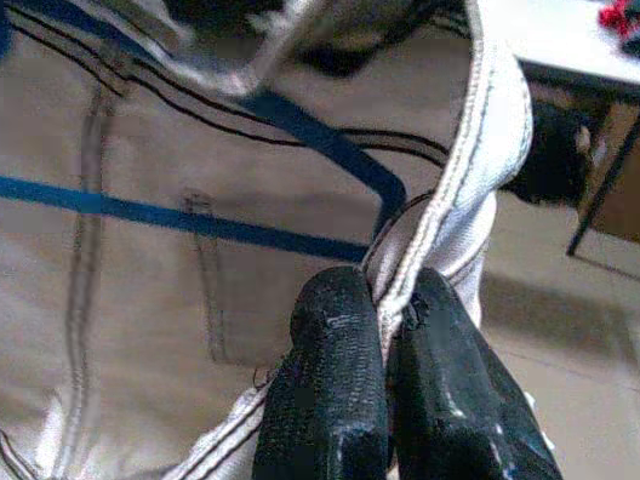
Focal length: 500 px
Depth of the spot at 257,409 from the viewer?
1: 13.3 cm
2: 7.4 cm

2

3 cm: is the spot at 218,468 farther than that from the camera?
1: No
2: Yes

2

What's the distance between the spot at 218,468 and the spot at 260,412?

1.5 cm

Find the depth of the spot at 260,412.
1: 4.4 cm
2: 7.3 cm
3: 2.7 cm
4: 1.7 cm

2

